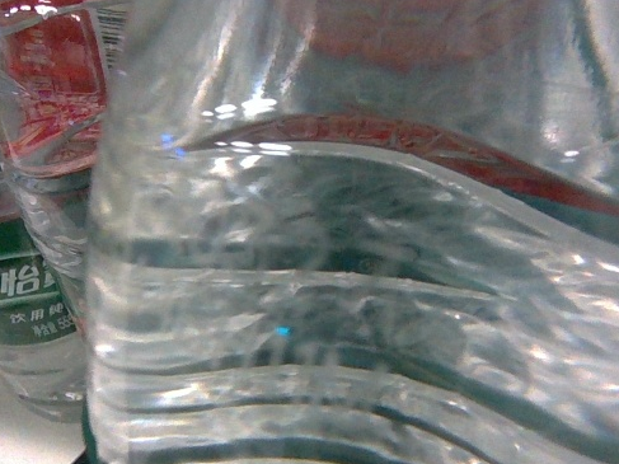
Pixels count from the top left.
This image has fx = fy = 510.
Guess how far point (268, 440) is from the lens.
approx. 8.4 centimetres
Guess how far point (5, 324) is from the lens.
approx. 17.0 centimetres
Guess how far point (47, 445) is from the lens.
approx. 20.8 centimetres
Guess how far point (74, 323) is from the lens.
approx. 17.7 centimetres
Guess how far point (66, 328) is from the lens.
approx. 17.8 centimetres
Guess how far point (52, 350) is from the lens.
approx. 18.2 centimetres
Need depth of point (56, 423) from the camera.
approx. 21.7 centimetres
